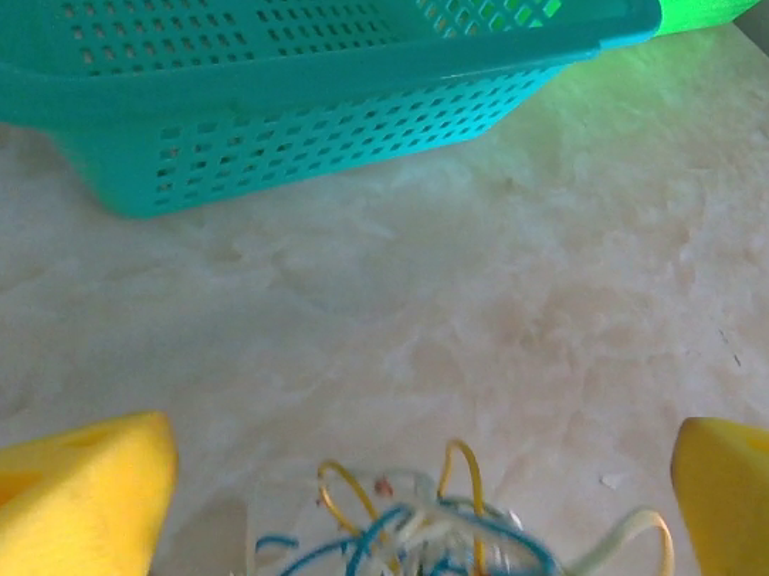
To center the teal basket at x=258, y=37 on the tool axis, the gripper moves 0.087 m to the left and 0.039 m up.
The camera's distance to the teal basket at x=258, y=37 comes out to 0.293 m.
